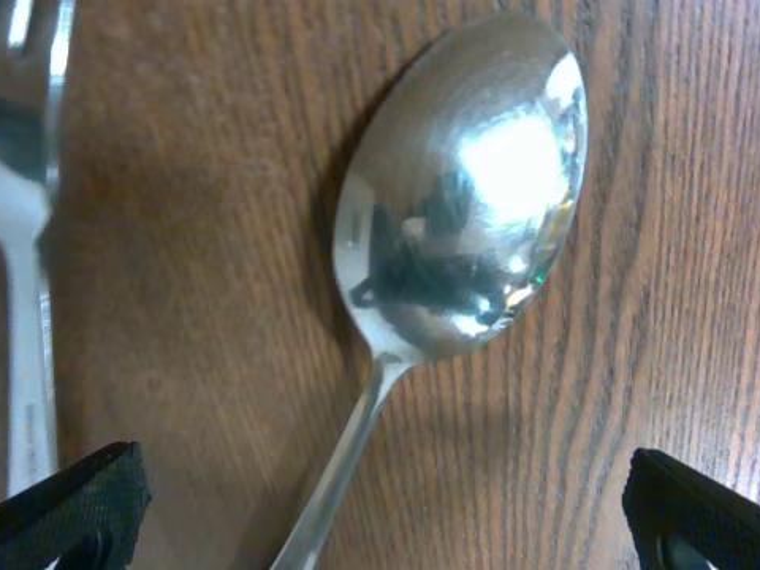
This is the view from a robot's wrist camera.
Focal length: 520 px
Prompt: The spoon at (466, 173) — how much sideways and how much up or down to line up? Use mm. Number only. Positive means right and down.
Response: (+15, -51)

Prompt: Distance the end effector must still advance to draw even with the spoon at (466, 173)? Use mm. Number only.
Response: 18

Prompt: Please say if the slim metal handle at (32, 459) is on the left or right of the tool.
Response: left

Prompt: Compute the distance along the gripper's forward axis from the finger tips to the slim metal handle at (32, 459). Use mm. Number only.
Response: 35

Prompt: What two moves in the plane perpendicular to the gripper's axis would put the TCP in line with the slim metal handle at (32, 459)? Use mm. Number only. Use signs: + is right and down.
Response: (-96, +32)

